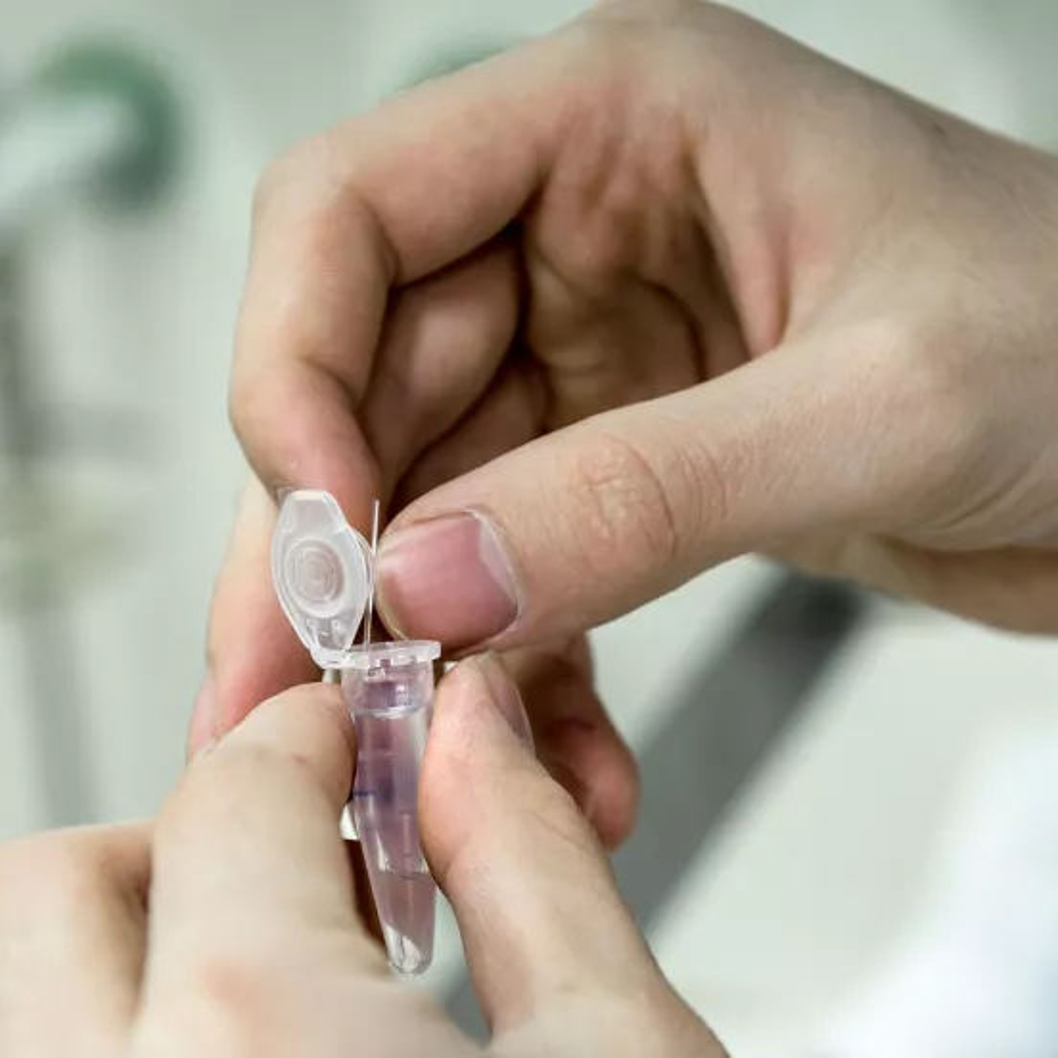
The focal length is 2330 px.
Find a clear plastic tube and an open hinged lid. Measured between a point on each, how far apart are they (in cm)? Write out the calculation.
Clear plastic tube: pixel (372, 708), depth ≈ 24.9 cm
Open hinged lid: pixel (321, 575), depth ≈ 25.4 cm
Difference in the image plane ≈ 1.5 cm
Depth difference = 25.4 - 24.9 = 0.5 cm
Straight-line distance = √(difference in the image plane² + depth difference²) = √(1.5² + 0.5²) = 1.6 cm
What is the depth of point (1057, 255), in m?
0.28
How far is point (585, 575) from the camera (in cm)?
24.7
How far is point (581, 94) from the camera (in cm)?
29.4
